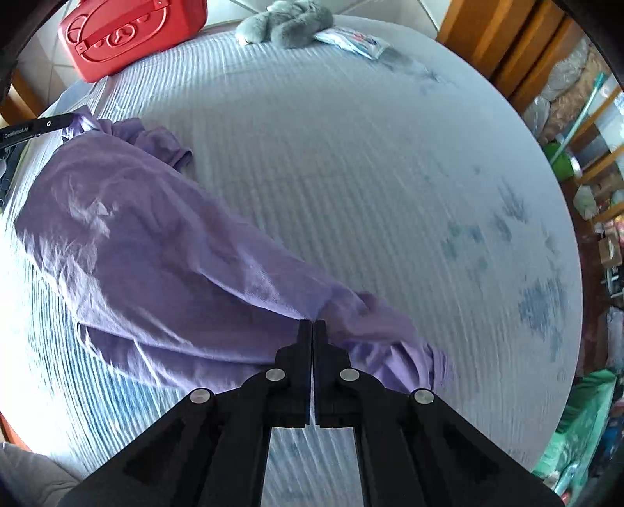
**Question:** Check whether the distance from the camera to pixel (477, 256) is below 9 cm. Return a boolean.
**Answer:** False

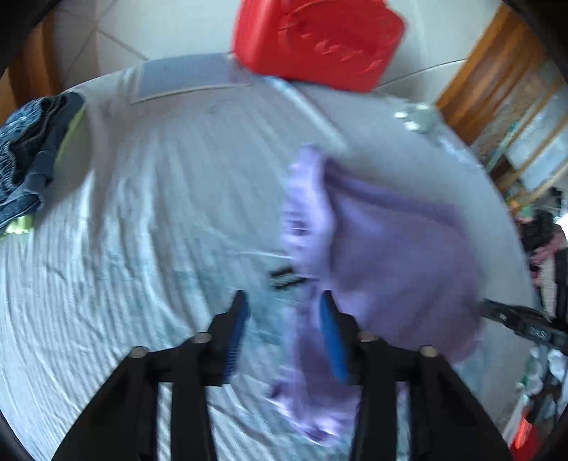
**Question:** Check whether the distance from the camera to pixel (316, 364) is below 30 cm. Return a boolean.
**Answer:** True

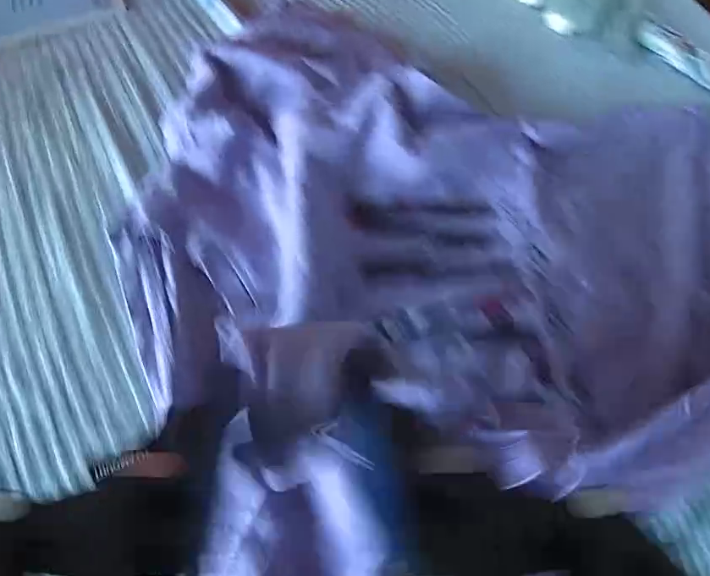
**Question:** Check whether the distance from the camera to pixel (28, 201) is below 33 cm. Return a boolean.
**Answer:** True

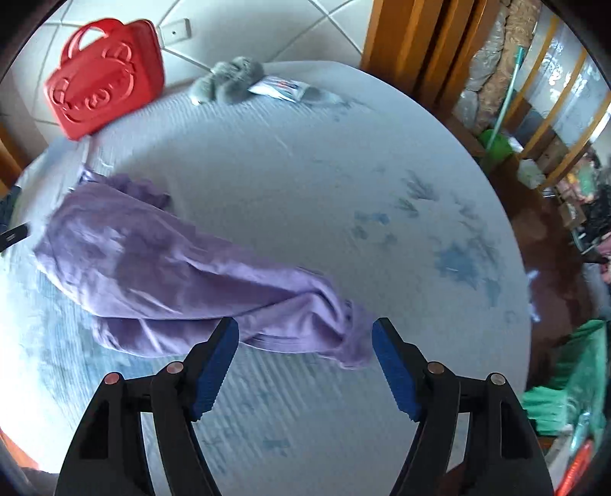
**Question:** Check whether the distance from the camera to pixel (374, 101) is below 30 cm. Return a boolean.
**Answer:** False

